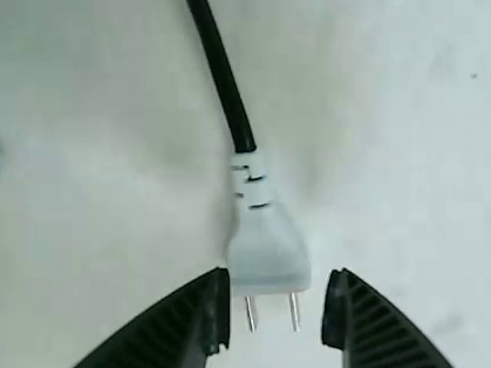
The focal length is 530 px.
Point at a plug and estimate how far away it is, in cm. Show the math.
Location: (267, 253)
Edges: (231, 240), (304, 240)
Size in the image = 304 - 231 = 73 px
Actual size ~ 1.9 cm
Distance from the camera = focal length * actual size / size in the image = 530 * 1.9 / 73 = 13.8 cm
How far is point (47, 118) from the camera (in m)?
0.13
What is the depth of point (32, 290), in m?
0.16
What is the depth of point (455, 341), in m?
0.15
